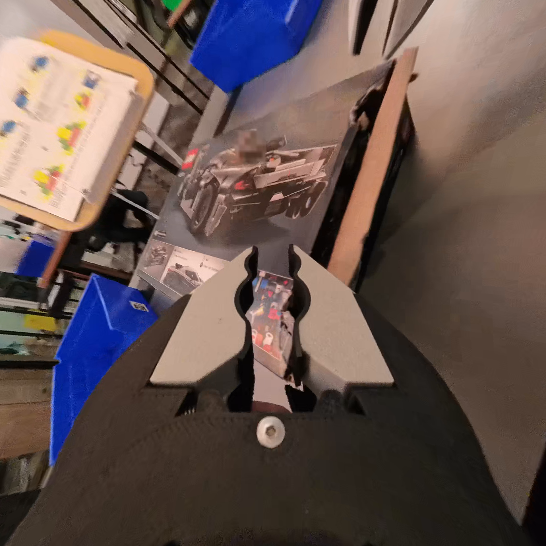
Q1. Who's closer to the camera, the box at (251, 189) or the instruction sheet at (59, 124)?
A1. The box.

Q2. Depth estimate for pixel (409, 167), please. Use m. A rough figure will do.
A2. About 0.22 m.

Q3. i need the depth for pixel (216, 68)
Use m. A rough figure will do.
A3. About 0.53 m.

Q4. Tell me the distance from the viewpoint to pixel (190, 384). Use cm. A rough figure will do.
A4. About 6 cm.

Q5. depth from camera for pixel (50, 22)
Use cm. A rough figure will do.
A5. About 300 cm.

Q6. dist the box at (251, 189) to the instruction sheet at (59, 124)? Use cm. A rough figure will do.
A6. About 42 cm.

